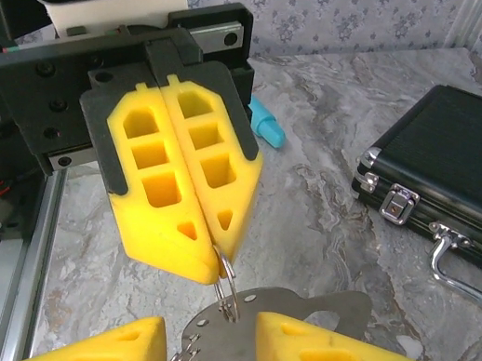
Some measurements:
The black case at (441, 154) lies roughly fourteen inches from the fingertips.
